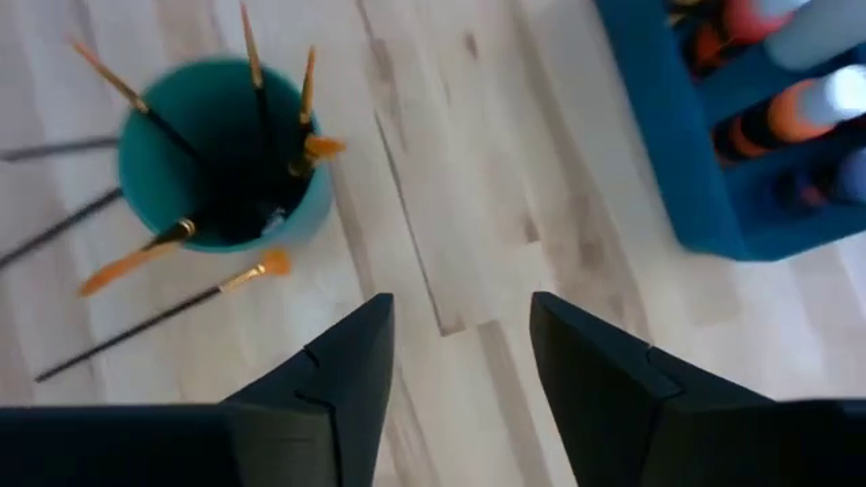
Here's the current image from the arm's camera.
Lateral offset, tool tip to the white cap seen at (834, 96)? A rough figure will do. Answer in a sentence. To line the gripper up with the white cap seen at (834, 96), it needs to move 21 centimetres right.
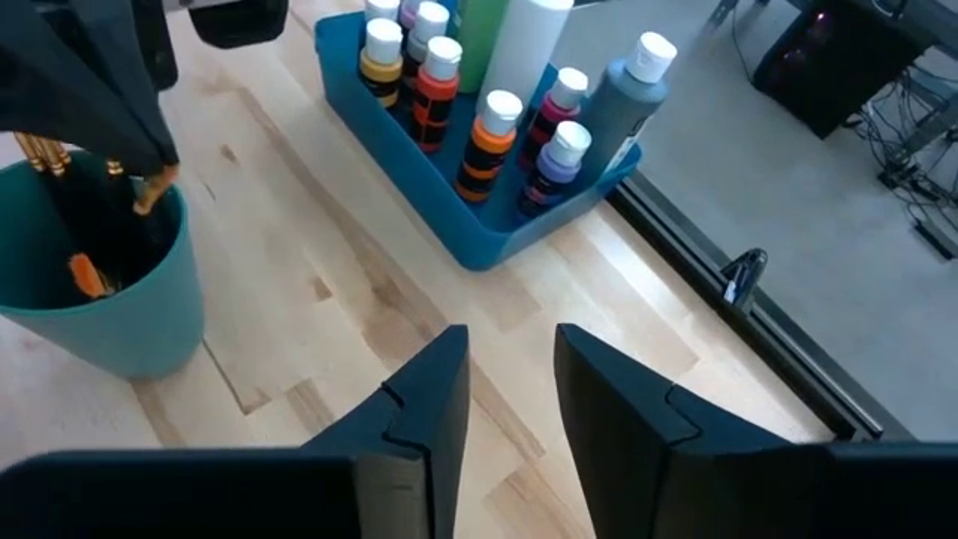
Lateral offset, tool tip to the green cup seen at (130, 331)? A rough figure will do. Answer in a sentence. To line the gripper up with the green cup seen at (130, 331), it needs to move 17 centimetres left.
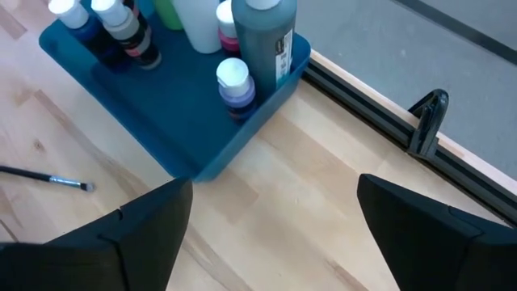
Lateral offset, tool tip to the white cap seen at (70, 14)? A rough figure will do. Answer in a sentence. To line the gripper up with the white cap seen at (70, 14), it needs to move 20 centimetres left.
